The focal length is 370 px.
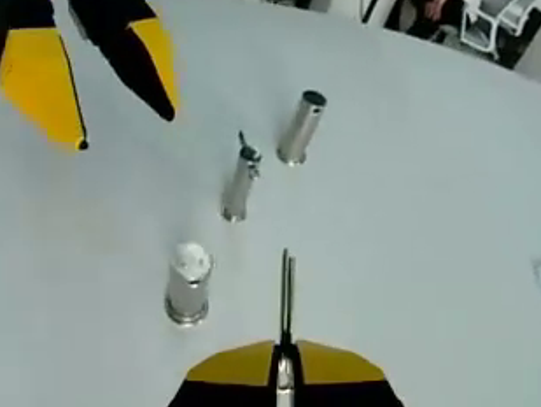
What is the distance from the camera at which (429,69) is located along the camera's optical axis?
0.509 meters

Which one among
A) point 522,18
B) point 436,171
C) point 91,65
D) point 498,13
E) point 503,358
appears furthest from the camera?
point 522,18

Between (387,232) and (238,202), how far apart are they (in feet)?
0.420

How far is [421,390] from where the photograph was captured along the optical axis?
21.7cm

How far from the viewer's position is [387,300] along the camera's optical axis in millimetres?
254

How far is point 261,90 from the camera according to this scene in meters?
0.362

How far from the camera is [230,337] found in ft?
0.697

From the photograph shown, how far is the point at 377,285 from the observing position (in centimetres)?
26.0

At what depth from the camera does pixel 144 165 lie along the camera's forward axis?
0.884ft

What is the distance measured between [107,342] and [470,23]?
7.993ft

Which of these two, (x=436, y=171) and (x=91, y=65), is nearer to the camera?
(x=91, y=65)

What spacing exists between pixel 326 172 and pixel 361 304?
0.391 feet

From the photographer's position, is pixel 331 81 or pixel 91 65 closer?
pixel 91 65

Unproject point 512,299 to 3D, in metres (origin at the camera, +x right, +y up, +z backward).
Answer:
(0.223, -0.092, -0.283)

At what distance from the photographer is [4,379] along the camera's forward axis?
0.505 feet

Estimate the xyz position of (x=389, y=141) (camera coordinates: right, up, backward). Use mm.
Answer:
(123, 63, -365)

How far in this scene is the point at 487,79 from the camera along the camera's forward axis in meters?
0.570

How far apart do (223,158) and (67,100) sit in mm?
188

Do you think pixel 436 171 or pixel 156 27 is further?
pixel 436 171

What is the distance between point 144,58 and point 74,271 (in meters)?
0.142

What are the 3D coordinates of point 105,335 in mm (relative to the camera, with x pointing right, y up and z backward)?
(-95, -78, -191)

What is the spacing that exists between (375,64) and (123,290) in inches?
16.55

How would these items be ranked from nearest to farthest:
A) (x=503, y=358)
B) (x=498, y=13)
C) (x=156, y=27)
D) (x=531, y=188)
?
(x=156, y=27) → (x=503, y=358) → (x=531, y=188) → (x=498, y=13)
